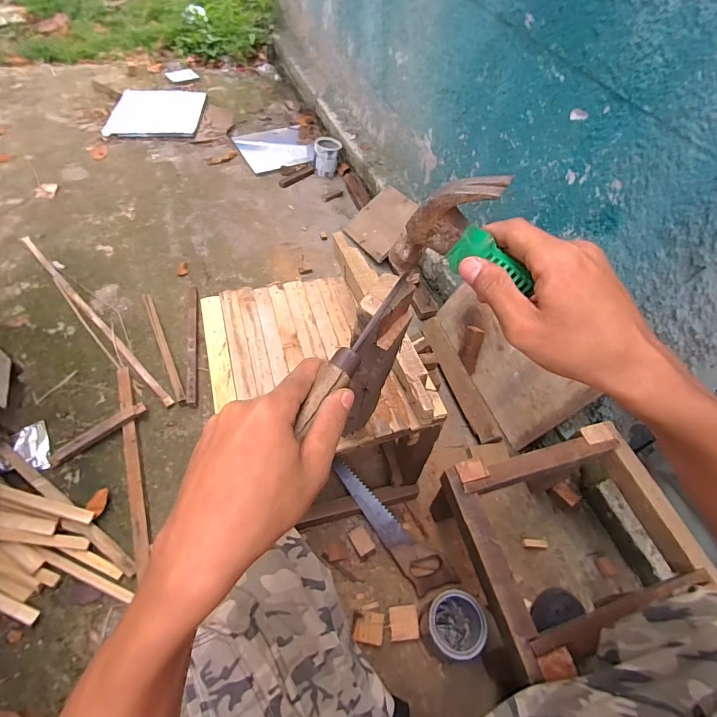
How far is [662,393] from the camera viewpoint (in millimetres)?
233

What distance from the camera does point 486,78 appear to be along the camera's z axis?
1033mm

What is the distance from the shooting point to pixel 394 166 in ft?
5.18

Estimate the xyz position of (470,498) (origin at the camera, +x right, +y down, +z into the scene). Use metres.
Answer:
(0.204, 0.255, 0.730)

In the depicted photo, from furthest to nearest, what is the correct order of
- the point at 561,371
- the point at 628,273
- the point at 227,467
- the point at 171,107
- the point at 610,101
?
the point at 171,107 > the point at 628,273 > the point at 610,101 > the point at 561,371 > the point at 227,467

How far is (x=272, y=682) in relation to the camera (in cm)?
41.1

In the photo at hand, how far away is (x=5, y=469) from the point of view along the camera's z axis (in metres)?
0.95

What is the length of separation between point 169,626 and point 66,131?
2405 mm

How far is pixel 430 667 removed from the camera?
2.669 ft

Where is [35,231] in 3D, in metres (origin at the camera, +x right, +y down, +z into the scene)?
(-1.172, -0.461, 1.462)

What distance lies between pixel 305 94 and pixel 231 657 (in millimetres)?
2399

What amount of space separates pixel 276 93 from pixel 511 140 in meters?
1.75

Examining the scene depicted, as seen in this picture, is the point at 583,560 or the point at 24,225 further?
the point at 24,225

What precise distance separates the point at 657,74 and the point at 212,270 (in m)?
1.28

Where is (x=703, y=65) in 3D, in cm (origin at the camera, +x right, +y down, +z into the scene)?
(53.5, -45.4, 62.4)

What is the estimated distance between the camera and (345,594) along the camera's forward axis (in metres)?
0.88

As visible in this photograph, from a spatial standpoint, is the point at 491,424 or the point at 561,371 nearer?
the point at 561,371

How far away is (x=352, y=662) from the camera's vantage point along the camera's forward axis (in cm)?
52.4

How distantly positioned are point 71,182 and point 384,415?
1.78 metres

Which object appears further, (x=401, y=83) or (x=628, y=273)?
(x=401, y=83)

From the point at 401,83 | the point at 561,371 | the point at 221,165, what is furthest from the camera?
the point at 221,165

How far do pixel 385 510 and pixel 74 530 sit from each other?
2.245 feet

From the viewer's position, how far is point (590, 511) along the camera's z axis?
1.03 meters
